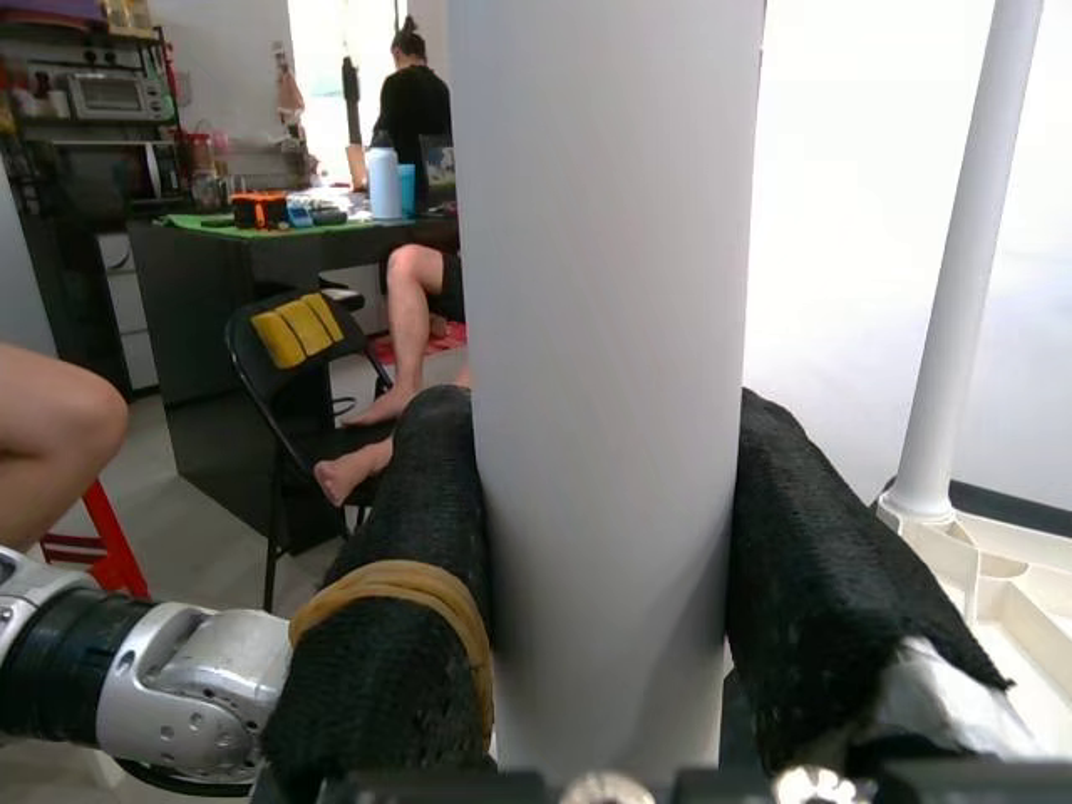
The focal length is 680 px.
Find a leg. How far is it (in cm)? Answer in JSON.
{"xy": [602, 367], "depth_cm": 6.2}
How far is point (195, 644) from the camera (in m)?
0.274
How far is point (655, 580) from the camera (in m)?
0.071
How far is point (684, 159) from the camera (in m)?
0.059
